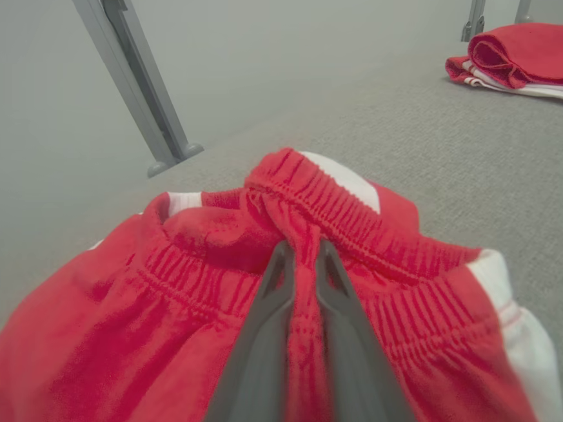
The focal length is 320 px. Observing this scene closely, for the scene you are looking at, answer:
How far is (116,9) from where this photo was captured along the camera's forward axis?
0.467 m

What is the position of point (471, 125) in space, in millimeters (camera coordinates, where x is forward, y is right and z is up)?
(257, 160, 73)

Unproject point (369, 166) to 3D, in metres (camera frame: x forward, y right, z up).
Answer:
(0.238, 0.067, 0.034)

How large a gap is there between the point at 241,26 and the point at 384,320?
23.94 inches

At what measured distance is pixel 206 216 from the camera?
12.2 cm

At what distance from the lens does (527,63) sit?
0.950 feet

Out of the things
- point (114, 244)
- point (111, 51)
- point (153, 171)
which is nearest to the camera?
point (114, 244)

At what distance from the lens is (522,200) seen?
184 millimetres

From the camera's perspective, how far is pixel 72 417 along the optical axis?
0.103 meters

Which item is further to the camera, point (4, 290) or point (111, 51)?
point (111, 51)

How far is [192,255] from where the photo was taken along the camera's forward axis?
11.9 centimetres

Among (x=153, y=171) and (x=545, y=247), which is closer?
(x=545, y=247)

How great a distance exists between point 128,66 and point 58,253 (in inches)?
14.57

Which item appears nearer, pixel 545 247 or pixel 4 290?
pixel 545 247

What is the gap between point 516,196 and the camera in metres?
0.187

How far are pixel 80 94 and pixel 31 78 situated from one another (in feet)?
0.186

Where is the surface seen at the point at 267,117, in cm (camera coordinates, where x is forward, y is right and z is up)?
(68.6, -2.9, 19.6)

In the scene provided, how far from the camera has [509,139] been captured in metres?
0.233

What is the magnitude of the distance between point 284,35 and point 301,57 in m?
0.058

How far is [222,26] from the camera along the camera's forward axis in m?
0.553

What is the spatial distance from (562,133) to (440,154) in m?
0.103

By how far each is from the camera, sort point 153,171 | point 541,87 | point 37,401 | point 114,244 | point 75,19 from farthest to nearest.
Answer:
point 153,171
point 75,19
point 541,87
point 114,244
point 37,401

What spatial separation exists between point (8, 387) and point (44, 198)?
0.470 m
